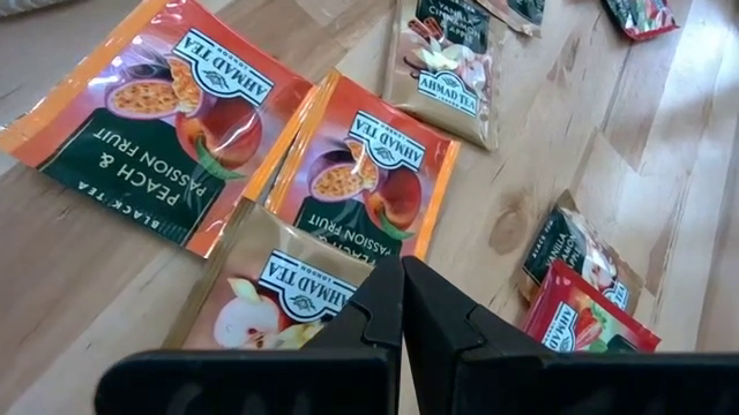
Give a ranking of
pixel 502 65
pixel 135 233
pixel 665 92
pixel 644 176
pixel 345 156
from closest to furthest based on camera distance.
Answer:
pixel 135 233 → pixel 345 156 → pixel 502 65 → pixel 644 176 → pixel 665 92

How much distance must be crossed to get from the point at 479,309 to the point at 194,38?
0.125 metres

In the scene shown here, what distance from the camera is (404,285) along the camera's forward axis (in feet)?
0.285

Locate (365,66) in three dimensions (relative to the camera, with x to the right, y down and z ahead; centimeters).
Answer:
(-0.3, -6.2, 16.0)

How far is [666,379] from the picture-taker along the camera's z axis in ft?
0.117

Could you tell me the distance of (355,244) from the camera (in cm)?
13.8

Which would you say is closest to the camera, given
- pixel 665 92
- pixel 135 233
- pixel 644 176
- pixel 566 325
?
pixel 135 233

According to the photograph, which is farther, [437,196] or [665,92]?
[665,92]

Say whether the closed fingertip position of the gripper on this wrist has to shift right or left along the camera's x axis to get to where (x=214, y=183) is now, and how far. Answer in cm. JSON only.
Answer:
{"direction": "left", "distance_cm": 6.1}

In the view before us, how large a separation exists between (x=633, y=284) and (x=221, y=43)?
23.6 cm

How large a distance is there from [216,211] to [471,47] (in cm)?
14.5

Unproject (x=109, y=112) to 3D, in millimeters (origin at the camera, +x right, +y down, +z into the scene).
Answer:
(-80, -30, 112)

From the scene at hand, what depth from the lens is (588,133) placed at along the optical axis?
8.68 inches

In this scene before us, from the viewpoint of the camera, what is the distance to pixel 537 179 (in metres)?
0.194

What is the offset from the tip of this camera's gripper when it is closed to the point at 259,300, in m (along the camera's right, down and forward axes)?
(-0.046, 0.009, 0.008)

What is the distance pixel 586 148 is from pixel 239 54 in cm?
19.2

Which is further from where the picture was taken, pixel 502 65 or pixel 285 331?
pixel 502 65

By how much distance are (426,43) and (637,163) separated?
166 millimetres

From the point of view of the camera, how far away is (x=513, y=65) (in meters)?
0.202

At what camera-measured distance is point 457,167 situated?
0.172 m

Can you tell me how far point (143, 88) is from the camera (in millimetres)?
117

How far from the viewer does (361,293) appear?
8.0 cm

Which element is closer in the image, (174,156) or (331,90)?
(174,156)

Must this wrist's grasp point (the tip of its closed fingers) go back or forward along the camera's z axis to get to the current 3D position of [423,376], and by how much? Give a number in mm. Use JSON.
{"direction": "back", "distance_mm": 30}

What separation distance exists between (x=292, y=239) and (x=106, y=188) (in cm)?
5.6

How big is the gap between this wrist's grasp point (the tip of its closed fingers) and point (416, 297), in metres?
0.027

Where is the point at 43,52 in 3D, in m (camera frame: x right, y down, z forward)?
(-0.097, -0.047, 0.110)
